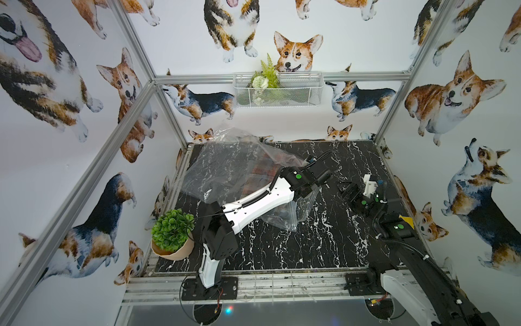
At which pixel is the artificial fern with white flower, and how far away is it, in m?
(263, 84), 0.828 m
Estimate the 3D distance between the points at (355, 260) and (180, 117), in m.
1.098
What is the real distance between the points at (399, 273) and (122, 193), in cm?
98.1
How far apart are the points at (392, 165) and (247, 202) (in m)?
1.007
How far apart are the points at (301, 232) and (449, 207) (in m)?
0.587
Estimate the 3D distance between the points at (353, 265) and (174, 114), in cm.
112.5
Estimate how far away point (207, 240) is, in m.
0.501
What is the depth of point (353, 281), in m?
0.761
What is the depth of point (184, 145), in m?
1.253
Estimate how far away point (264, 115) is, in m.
1.130
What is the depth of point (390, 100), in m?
1.069
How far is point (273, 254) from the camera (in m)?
0.834
